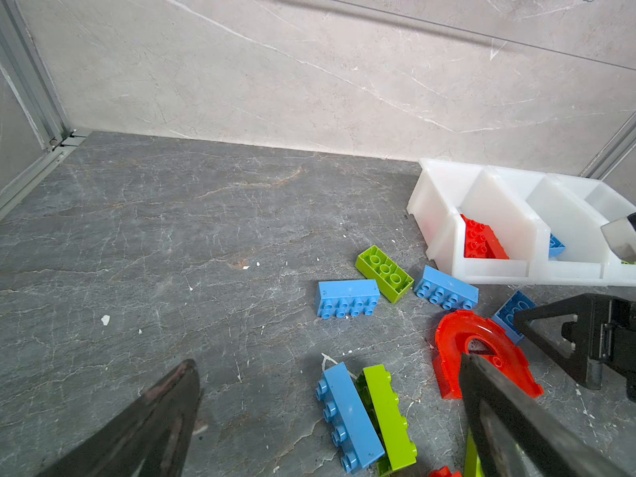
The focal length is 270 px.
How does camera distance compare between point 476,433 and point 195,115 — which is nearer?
point 476,433

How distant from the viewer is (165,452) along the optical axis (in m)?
0.09

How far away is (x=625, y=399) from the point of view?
26.8cm

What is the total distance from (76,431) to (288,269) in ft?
0.66

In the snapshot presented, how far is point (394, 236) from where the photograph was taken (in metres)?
0.39

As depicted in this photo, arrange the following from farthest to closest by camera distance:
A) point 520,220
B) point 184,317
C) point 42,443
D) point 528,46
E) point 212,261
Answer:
point 528,46, point 520,220, point 212,261, point 184,317, point 42,443

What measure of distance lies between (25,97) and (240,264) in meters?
0.43

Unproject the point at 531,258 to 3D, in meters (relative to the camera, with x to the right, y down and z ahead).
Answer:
(0.269, 0.024, 0.322)

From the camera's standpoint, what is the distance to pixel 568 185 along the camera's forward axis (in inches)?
17.20

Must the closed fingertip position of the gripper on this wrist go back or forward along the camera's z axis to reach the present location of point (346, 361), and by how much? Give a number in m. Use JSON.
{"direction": "forward", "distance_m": 0.164}

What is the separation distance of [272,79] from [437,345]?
0.46 meters

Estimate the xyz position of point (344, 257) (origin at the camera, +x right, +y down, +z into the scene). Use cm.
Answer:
(3.6, 2.2, 35.0)

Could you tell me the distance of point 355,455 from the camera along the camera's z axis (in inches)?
7.46

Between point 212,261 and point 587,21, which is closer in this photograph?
point 212,261

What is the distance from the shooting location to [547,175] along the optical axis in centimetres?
42.3

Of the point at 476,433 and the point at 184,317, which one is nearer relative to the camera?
the point at 476,433

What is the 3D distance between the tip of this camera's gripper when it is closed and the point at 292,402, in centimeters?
16.1

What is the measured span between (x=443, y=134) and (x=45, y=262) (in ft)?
2.15

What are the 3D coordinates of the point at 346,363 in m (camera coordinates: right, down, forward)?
(0.028, 0.111, 0.260)

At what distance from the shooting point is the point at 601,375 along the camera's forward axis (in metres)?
0.19

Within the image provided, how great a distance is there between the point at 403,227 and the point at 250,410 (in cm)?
29.7

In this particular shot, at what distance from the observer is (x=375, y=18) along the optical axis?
0.41 m

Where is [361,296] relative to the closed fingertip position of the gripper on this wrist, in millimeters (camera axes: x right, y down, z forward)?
(41, 9, 179)

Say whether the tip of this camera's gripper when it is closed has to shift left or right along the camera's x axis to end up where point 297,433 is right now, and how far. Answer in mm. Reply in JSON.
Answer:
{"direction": "left", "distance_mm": 21}

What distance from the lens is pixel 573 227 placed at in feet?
1.24

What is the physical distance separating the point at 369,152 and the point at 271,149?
0.21 meters

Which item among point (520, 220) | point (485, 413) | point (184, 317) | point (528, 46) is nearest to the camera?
point (485, 413)
